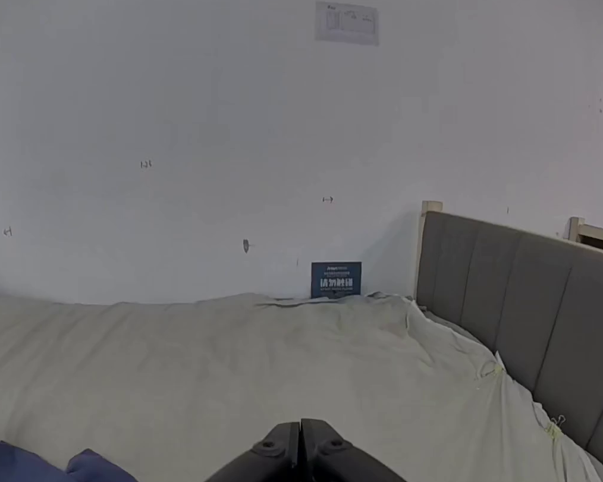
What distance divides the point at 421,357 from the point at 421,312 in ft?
0.750

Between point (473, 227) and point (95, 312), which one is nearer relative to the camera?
point (473, 227)

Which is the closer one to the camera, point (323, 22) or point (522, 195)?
point (323, 22)

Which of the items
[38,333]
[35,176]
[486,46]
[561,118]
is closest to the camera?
[38,333]

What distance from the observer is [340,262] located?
1.169 metres

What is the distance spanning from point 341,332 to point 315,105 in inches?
28.73

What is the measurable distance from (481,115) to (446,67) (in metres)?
0.226

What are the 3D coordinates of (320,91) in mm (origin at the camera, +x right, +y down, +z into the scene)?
(63, -504, 1070)

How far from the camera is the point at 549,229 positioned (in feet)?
4.067

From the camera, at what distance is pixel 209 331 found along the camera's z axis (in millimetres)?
827

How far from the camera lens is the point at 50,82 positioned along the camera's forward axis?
954mm

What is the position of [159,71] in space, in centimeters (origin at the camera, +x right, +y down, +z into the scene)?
(-47.9, -58.5, 100.3)

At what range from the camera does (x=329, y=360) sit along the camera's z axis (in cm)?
67.9

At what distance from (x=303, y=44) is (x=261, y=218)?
2.017 feet

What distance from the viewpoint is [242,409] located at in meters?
0.517

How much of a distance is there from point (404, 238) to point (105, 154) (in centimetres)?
109.4

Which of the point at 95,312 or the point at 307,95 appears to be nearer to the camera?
the point at 95,312

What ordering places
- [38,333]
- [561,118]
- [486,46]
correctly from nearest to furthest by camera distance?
[38,333], [486,46], [561,118]

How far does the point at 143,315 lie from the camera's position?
93.4cm

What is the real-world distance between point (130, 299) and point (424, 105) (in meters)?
1.264

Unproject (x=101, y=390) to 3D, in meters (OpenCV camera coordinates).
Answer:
(-0.390, 0.279, 0.537)

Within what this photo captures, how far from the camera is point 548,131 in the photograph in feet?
3.831

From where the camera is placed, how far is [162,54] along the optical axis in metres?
0.993
